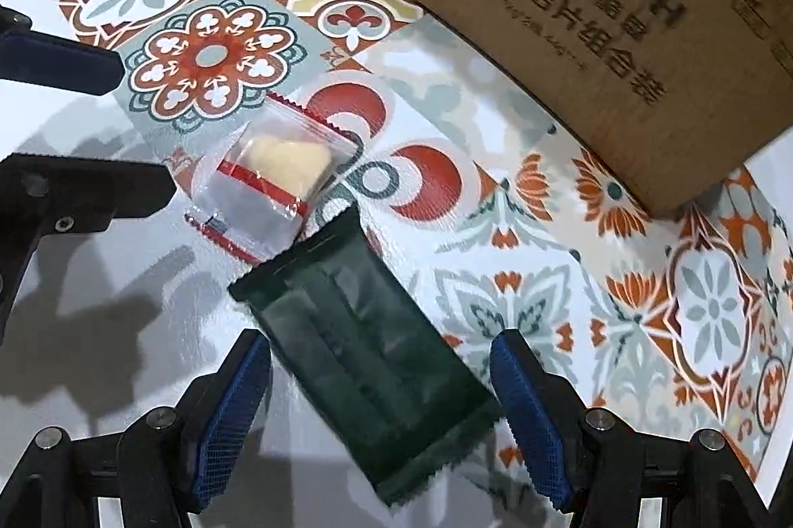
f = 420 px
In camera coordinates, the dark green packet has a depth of thirteen centimetres.
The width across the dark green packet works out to five centimetres.
